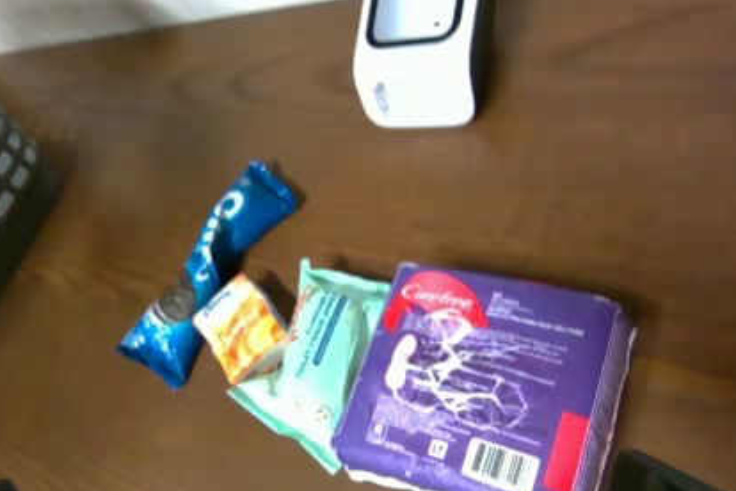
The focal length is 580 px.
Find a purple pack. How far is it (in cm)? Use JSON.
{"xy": [477, 424], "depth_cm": 27.5}
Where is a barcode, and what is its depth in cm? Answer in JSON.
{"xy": [502, 466], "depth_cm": 26.4}
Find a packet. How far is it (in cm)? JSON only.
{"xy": [160, 342], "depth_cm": 43.2}
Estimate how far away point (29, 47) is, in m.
0.827
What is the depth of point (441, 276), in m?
0.321
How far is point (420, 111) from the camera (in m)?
0.424
